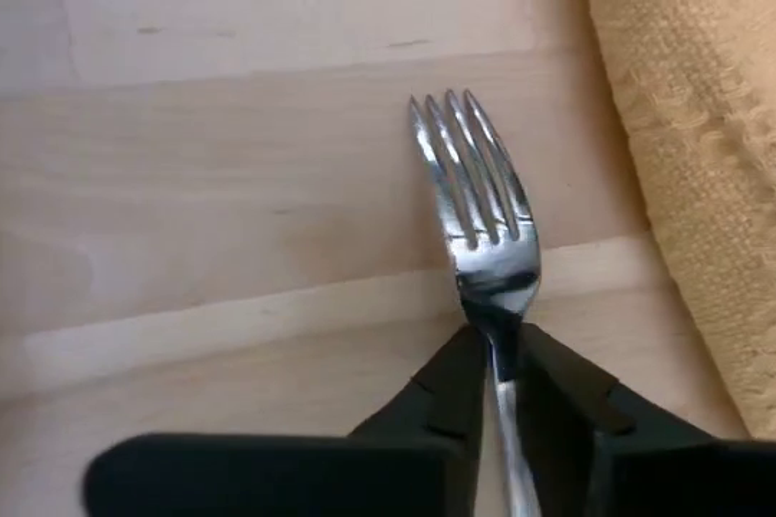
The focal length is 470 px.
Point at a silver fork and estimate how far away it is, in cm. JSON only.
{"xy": [482, 201], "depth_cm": 10.4}
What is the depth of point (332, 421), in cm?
10.3
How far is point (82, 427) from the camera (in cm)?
9.5
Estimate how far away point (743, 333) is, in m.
0.105
